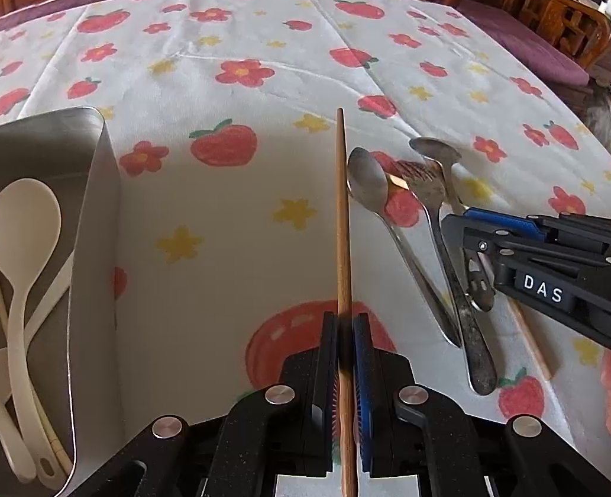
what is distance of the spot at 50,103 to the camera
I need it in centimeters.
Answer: 26.3 centimeters
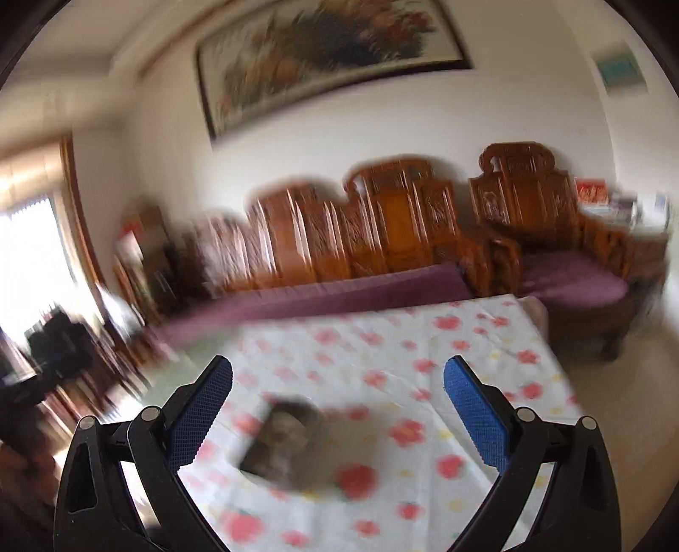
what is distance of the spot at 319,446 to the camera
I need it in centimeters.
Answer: 44.8 centimeters
